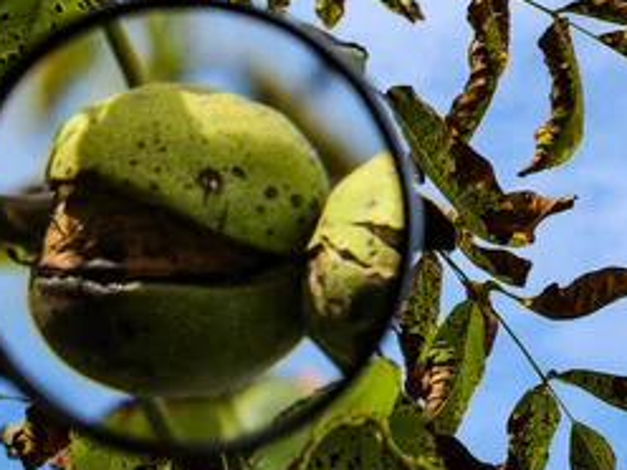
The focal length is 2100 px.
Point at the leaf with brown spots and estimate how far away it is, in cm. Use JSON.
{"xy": [468, 178], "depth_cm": 69.3}
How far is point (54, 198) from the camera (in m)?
0.52
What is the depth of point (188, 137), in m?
0.52
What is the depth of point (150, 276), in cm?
51.3
